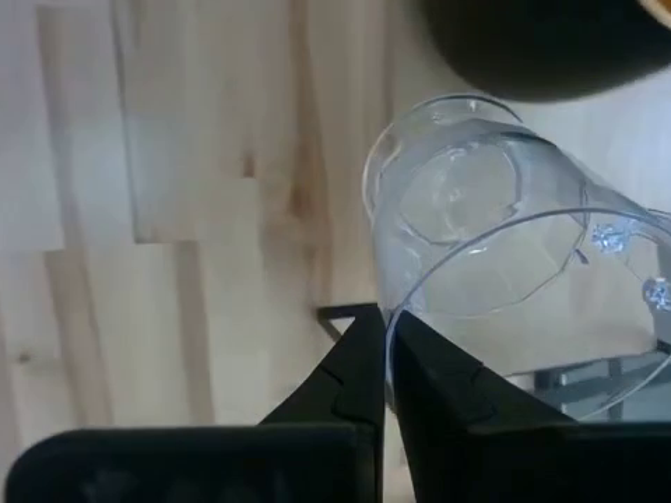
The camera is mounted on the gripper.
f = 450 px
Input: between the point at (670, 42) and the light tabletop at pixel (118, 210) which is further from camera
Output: the light tabletop at pixel (118, 210)
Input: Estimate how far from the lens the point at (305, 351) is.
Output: 38.2 centimetres
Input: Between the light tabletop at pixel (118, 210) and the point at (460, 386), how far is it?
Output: 31.0 centimetres
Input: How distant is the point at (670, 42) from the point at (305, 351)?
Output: 31.7 centimetres
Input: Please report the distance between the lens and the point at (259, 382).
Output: 37.4 centimetres
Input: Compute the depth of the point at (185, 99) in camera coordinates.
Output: 32.3 centimetres
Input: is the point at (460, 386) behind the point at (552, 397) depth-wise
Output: nope
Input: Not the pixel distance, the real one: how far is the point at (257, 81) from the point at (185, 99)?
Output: 5.3 centimetres
